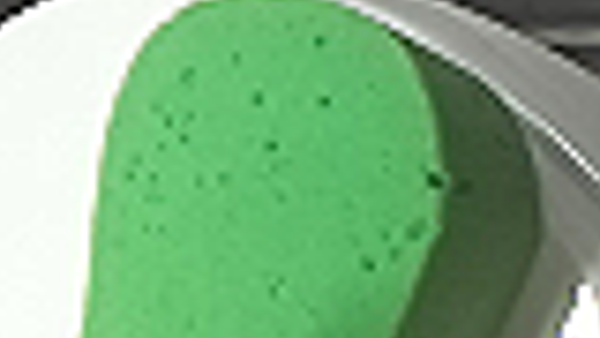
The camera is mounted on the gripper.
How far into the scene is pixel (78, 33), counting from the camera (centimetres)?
32.7 centimetres

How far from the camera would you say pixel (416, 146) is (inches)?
5.7 inches

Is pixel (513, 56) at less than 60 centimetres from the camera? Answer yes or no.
yes

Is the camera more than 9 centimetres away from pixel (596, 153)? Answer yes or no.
yes

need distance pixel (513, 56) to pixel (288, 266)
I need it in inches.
5.1 inches

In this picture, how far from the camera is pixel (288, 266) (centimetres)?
15.9 centimetres

